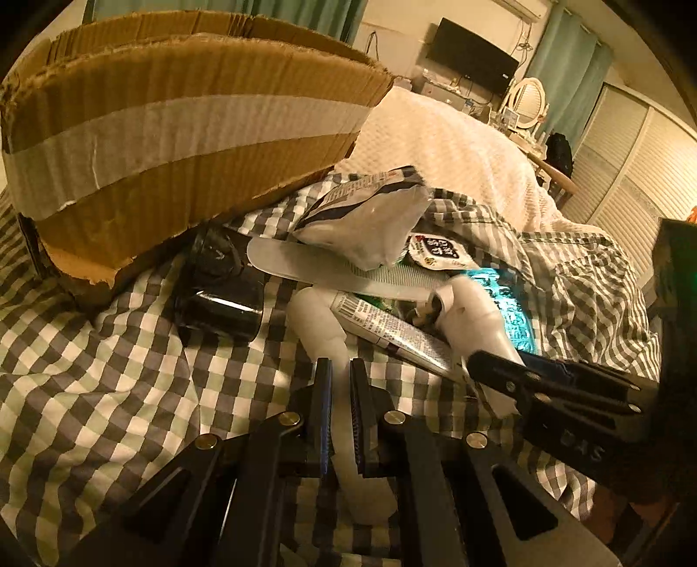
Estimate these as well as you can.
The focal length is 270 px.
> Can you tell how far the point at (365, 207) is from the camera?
5.5 inches
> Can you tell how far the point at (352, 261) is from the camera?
6.2 inches
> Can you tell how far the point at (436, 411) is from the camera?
5.8 inches
